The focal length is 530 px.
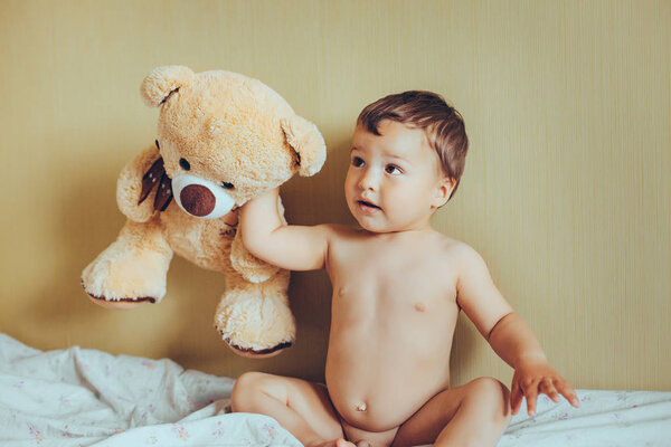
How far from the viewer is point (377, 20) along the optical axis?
1.10m

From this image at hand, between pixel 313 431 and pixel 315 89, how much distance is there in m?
0.69

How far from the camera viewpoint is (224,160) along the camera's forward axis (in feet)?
2.88

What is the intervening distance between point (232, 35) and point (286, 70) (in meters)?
0.15

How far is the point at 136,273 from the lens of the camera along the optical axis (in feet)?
3.45

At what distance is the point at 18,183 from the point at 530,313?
1254 millimetres

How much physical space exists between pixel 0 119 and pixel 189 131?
0.75m

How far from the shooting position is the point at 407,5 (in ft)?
3.57

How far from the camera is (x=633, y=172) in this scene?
1.04 metres

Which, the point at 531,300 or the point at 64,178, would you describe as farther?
the point at 64,178

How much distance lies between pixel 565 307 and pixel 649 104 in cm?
43

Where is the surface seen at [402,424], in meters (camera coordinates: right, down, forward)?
(0.12, 0.36, 0.95)

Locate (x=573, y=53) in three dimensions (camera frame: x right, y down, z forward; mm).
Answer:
(464, -333, 1035)

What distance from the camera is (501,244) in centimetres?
109

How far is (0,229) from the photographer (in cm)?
135

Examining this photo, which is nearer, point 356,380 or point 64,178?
point 356,380

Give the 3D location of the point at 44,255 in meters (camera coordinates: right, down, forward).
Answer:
(-0.73, 0.08, 1.34)

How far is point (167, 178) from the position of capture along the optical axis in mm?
1038

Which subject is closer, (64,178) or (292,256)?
(292,256)

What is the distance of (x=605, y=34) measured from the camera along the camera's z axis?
102 cm

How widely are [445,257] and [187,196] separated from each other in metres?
0.46
